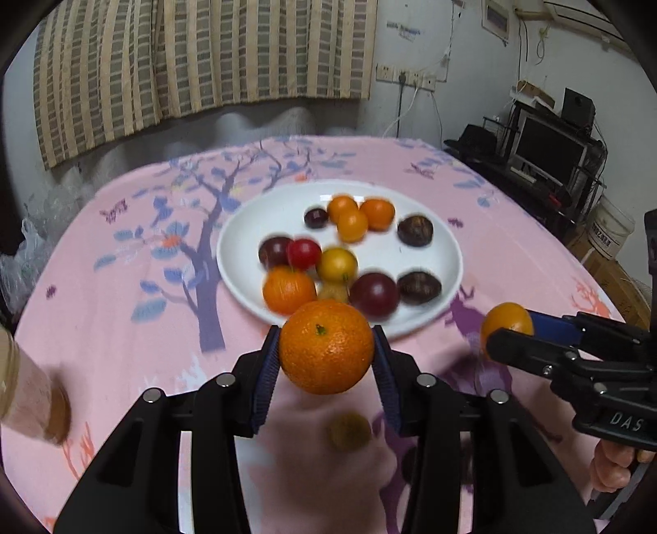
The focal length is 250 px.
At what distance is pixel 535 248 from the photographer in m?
0.30

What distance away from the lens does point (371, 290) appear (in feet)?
0.61

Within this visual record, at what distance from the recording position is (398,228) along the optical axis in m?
0.29

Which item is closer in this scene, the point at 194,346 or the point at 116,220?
the point at 194,346

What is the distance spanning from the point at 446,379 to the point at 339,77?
0.99 meters

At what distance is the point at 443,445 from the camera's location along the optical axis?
0.149 feet

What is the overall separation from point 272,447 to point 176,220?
31.6 cm

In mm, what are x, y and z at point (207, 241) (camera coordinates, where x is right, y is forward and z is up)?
(-142, 283, 35)

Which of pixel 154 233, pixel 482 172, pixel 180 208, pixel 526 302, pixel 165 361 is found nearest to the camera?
pixel 165 361

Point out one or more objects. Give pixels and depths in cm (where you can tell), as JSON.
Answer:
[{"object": "TV stand", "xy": [504, 174], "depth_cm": 83.6}, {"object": "orange mandarin", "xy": [326, 345], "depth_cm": 9.9}, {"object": "small yellow-green fruit", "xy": [348, 431], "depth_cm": 13.5}, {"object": "beige cup", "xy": [28, 394]}, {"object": "white plate", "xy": [251, 221], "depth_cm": 28.9}]

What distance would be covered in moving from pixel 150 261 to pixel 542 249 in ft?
1.87

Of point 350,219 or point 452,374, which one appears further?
point 350,219

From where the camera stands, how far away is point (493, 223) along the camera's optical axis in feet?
1.12

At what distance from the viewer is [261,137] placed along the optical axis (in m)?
0.91

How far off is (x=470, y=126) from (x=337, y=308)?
1.31 metres

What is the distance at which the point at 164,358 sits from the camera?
174mm

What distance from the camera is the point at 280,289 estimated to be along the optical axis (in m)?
0.19

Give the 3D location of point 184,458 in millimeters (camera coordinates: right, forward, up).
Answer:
(-99, 120, -132)
